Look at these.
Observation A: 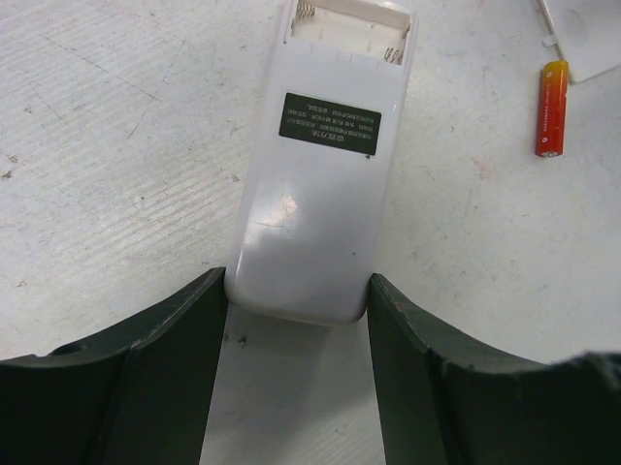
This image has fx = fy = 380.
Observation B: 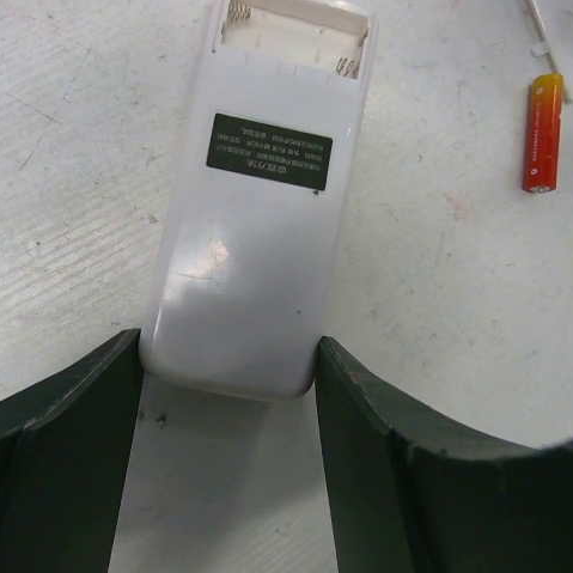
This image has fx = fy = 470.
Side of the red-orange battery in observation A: right.
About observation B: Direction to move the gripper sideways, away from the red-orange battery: left.
